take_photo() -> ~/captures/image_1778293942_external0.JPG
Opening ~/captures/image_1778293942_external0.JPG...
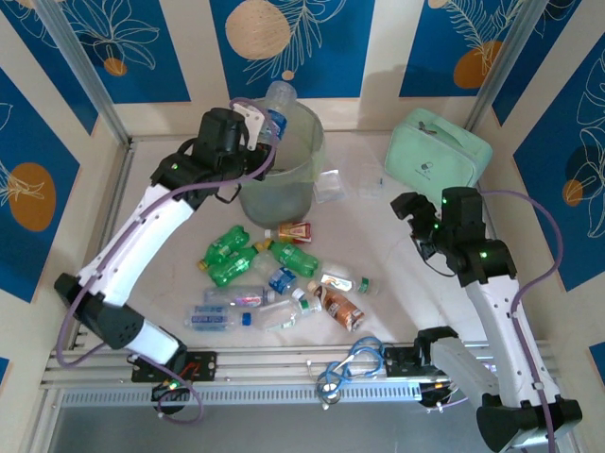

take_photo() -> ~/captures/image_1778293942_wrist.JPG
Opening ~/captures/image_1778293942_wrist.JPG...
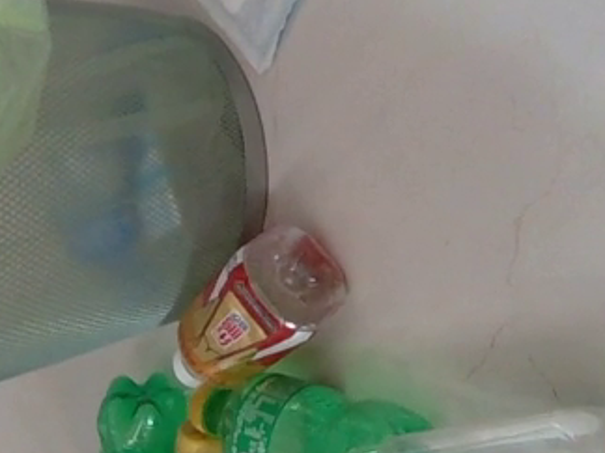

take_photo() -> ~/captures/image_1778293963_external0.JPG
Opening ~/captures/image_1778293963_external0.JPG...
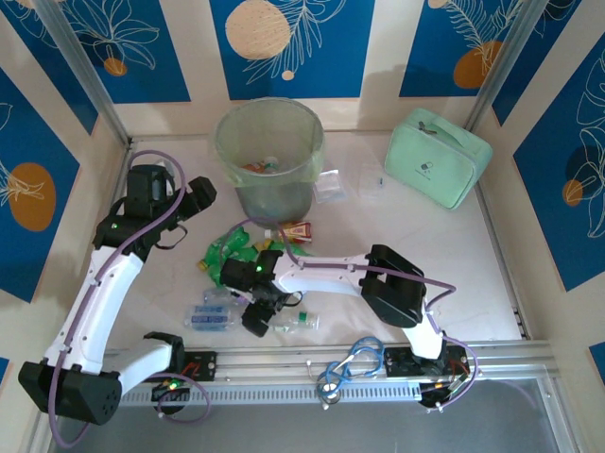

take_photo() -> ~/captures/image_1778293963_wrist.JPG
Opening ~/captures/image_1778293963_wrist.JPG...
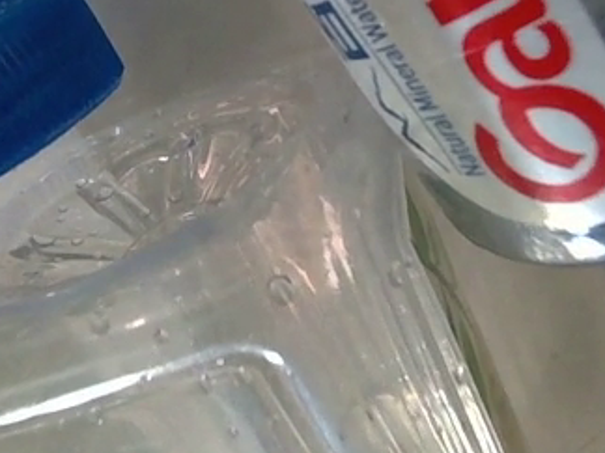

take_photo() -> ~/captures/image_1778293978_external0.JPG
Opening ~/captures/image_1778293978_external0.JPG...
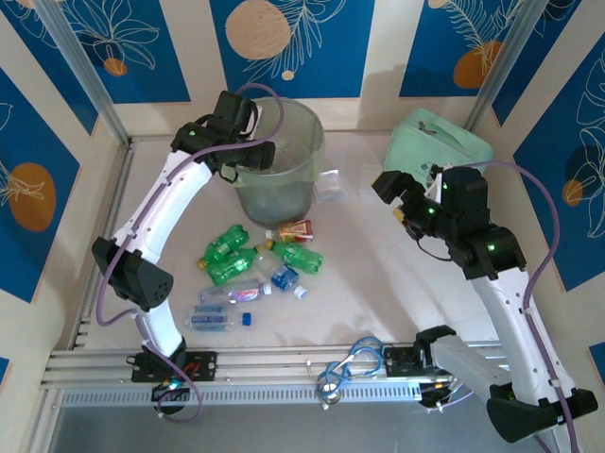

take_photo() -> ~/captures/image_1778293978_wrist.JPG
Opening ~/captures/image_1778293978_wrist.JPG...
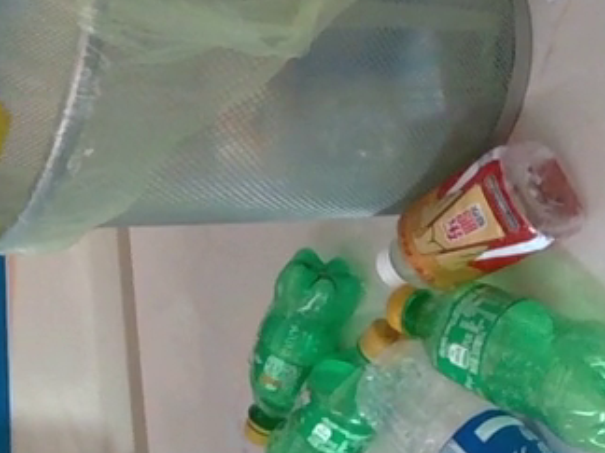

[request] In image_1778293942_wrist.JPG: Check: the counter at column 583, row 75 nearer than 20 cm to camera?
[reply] nope
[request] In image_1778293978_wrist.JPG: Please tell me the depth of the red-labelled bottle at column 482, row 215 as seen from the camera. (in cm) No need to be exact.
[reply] 39 cm
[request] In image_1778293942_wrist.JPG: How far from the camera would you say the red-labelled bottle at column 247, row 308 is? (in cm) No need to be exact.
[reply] 38 cm
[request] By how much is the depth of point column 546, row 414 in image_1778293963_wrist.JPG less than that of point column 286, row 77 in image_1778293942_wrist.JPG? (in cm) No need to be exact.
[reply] 29 cm
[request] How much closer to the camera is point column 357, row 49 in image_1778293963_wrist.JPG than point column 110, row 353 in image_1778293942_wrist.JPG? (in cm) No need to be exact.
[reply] 55 cm
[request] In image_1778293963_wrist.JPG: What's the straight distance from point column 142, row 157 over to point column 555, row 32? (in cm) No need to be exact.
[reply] 7 cm
